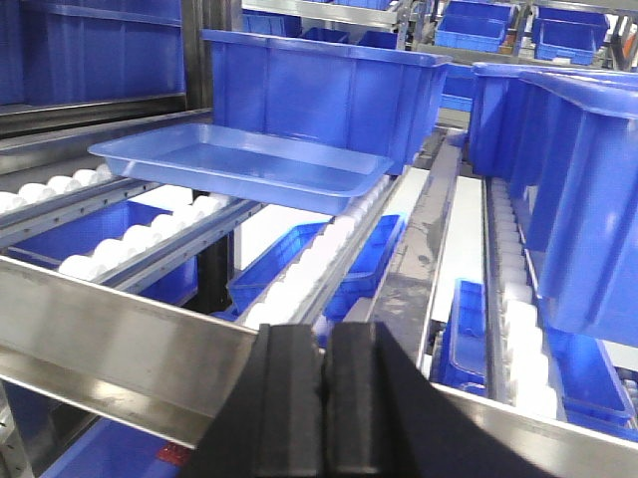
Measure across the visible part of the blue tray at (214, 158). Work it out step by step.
Actual size ≈ 30.9 cm
Edges: (115, 140), (371, 187)
Apparent size = √((371 - 115)² + (187 - 140)²) = 260 px
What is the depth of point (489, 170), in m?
0.829
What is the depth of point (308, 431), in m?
0.078
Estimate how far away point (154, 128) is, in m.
0.698
